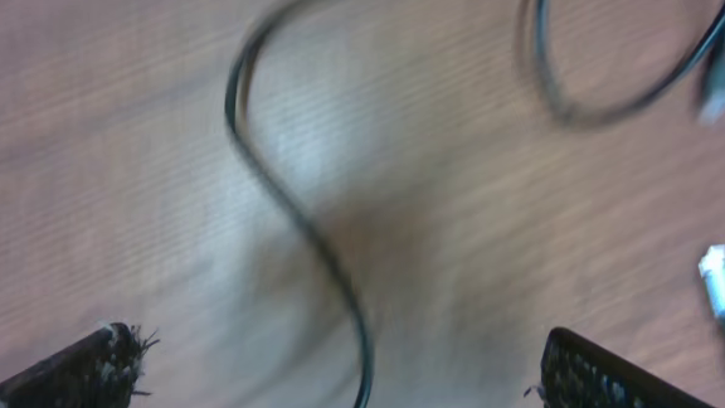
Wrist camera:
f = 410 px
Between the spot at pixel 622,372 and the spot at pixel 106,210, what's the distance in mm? 213 mm
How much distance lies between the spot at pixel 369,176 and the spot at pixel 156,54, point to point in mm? 121 mm
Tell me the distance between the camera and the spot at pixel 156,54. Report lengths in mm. 195 mm
